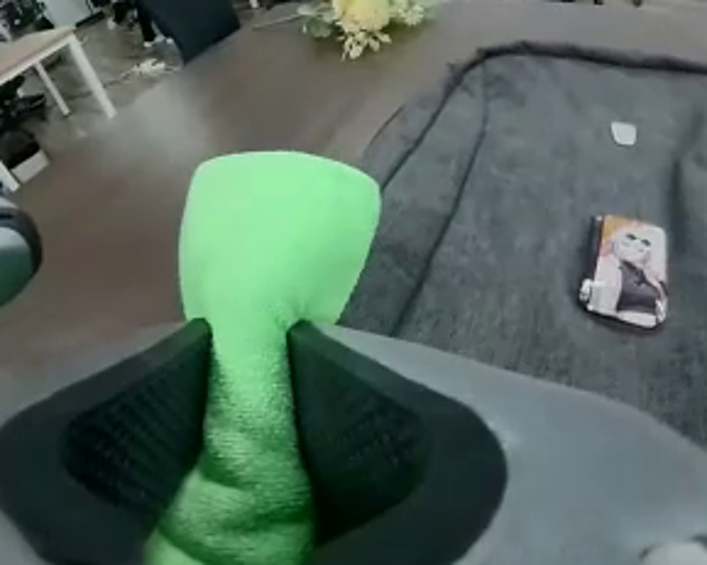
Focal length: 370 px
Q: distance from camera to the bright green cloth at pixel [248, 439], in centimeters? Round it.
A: 11 cm
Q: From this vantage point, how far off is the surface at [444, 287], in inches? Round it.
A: 8 in
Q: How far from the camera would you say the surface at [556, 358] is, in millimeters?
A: 172 mm
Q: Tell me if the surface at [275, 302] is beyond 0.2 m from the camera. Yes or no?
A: no
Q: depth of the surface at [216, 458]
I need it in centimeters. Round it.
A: 11 cm
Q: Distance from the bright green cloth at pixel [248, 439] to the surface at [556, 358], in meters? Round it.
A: 0.13 m
